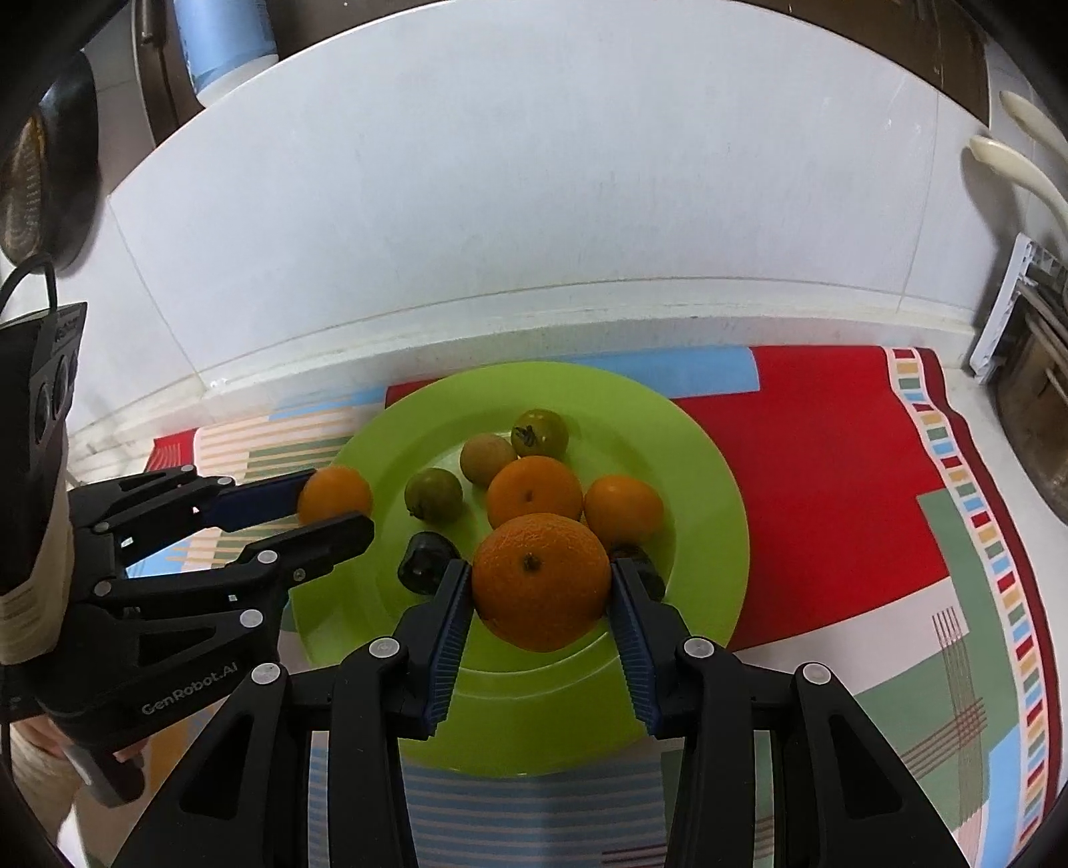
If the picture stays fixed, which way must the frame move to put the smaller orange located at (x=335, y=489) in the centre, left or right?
Left

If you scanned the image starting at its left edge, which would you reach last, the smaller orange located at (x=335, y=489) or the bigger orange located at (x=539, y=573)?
The bigger orange

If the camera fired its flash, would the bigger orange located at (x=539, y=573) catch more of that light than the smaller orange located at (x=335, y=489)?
Yes

